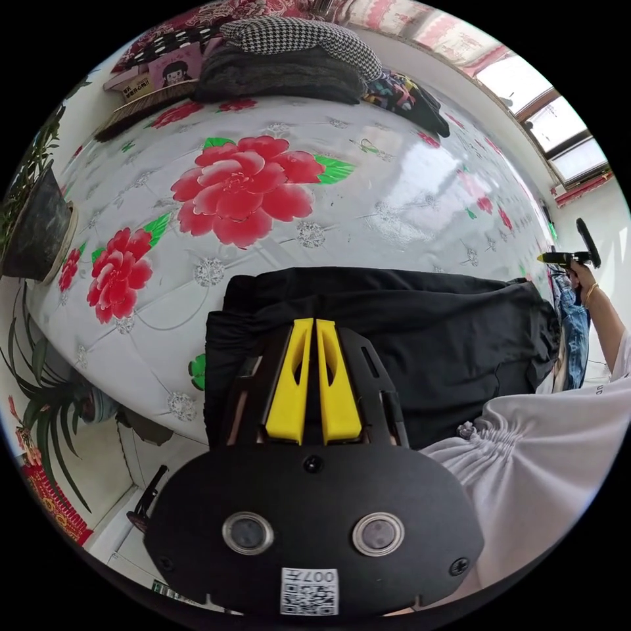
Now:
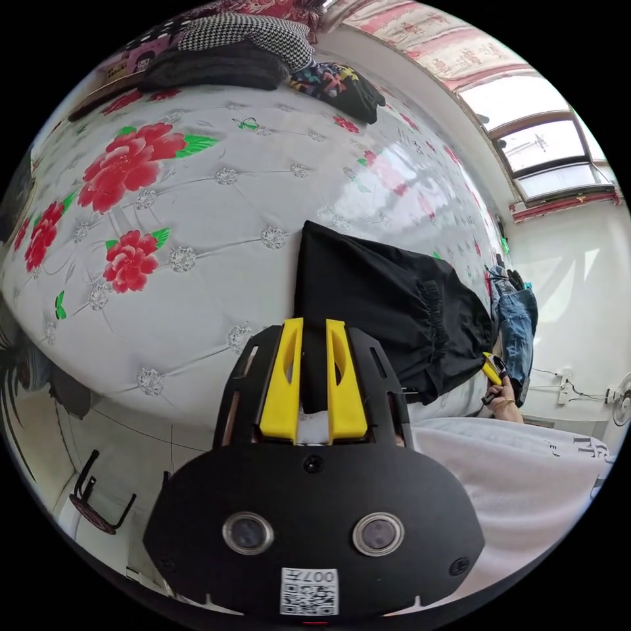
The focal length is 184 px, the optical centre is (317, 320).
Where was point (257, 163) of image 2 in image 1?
[408, 214]
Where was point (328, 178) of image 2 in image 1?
[451, 222]
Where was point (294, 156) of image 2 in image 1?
[425, 202]
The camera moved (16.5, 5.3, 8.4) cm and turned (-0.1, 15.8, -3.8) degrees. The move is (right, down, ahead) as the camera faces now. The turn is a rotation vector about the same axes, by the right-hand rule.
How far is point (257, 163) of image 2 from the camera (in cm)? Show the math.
Match in image 1: (408, 214)
Lens distortion: too large to triangulate
Depth by eye ≈ 19.0 cm
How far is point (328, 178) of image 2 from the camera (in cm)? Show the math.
Match in image 1: (451, 222)
Lens distortion: too large to triangulate
Depth by eye ≈ 24.2 cm
